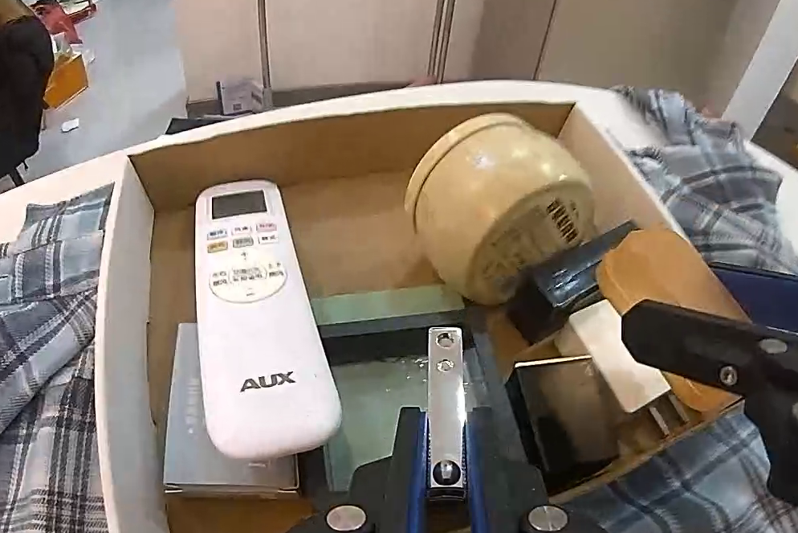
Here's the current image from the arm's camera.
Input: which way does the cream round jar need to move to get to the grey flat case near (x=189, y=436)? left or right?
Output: Left.
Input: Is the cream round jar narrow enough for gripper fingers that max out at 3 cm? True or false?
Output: False.
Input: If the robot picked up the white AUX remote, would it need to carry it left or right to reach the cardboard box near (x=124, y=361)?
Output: Left.
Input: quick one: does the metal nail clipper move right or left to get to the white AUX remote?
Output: Left.
